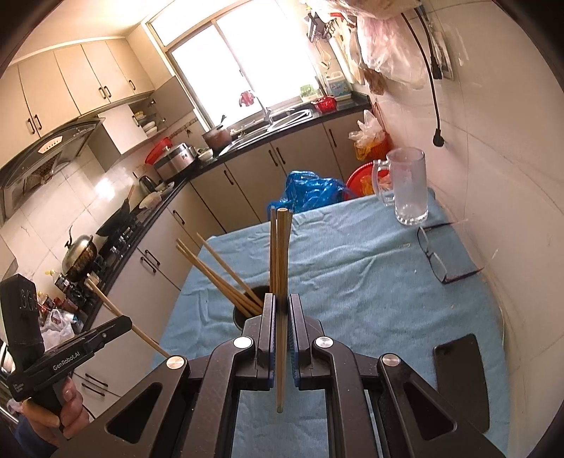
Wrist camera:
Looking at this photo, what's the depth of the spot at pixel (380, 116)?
933 mm
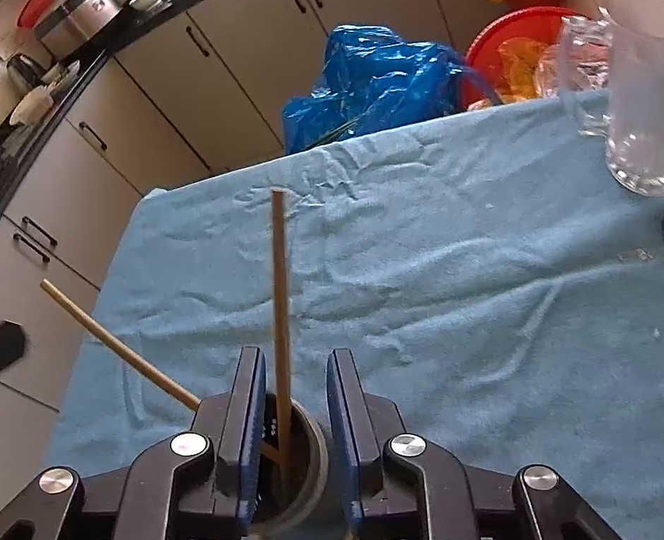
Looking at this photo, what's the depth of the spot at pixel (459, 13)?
1099 mm
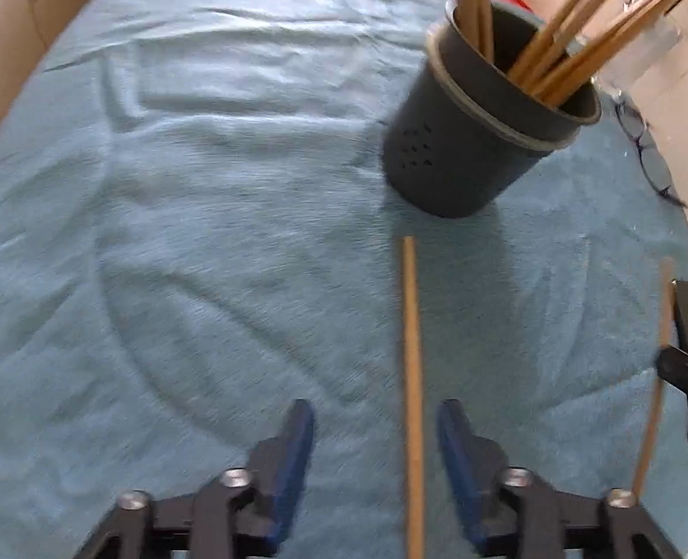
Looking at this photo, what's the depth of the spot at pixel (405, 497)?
142 mm
